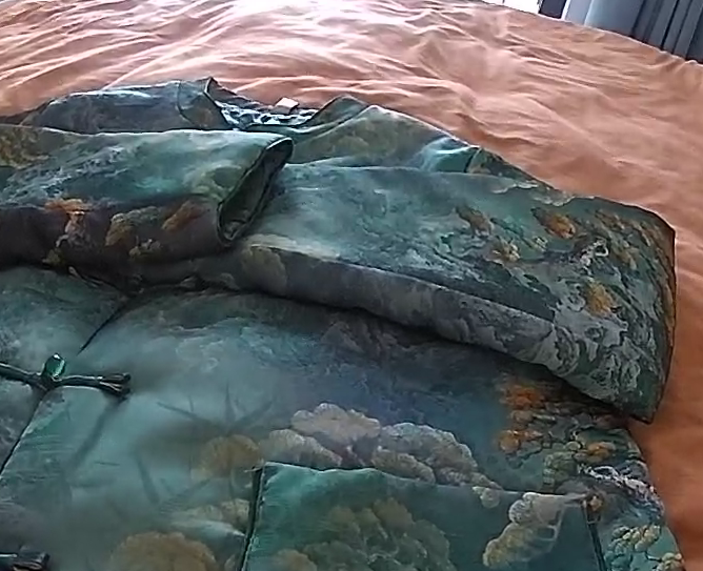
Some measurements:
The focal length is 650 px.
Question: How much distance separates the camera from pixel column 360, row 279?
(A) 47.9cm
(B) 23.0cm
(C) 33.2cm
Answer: (C)

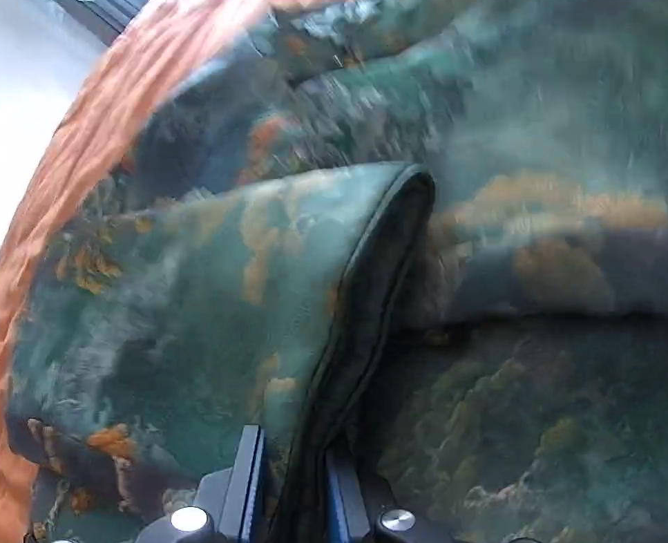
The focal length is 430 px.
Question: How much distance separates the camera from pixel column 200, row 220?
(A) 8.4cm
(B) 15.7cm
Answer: (B)

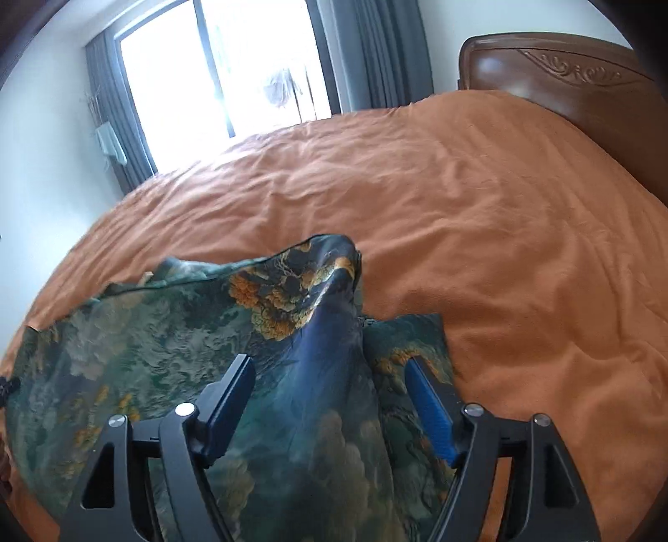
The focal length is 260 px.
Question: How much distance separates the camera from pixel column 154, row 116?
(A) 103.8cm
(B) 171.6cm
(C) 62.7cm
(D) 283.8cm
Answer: (B)

